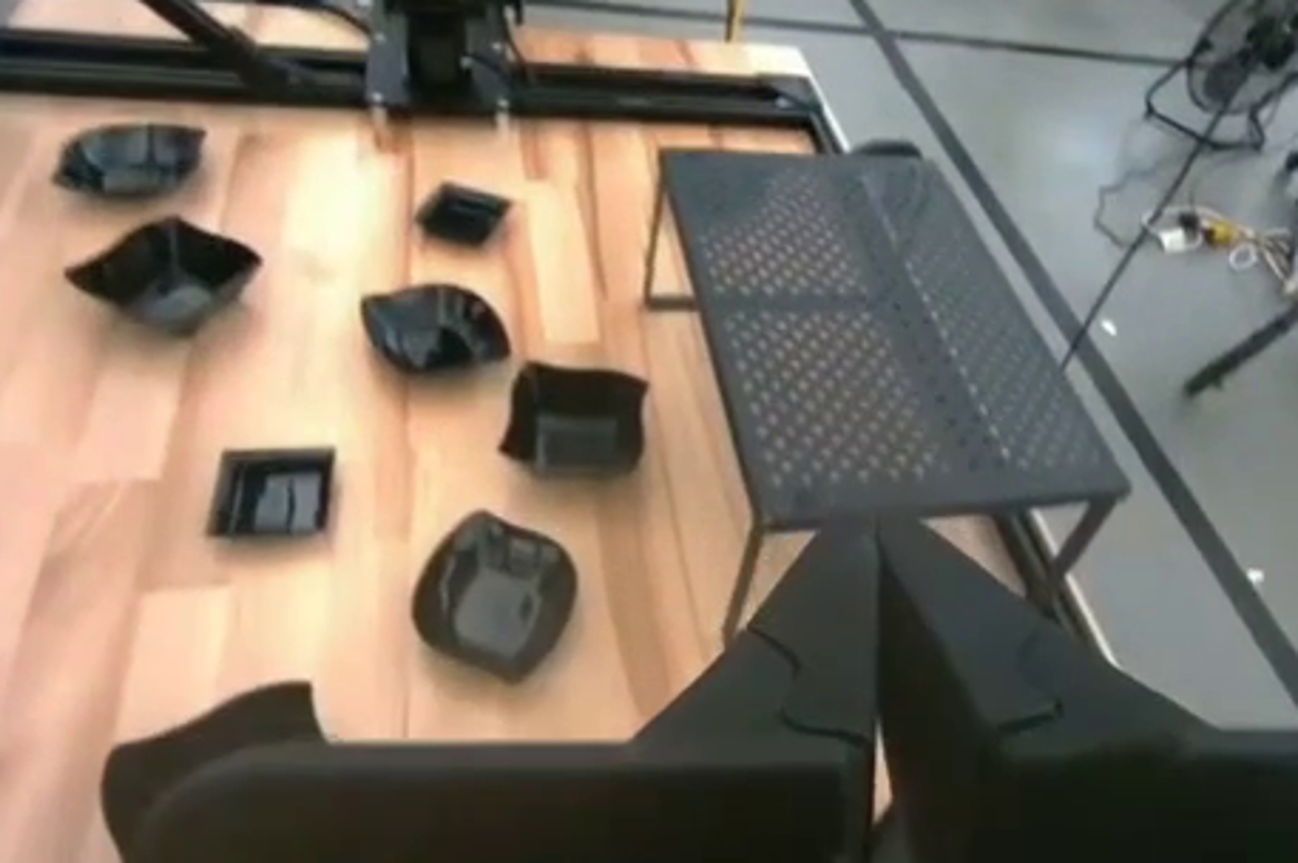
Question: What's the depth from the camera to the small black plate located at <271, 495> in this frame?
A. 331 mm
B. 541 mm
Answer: B

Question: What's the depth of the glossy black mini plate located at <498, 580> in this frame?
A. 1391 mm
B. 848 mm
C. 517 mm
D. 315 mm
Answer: C

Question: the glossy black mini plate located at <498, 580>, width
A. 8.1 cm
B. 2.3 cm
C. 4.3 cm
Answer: A

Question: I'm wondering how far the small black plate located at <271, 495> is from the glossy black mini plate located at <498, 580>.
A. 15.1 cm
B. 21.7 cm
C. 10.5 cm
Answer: A

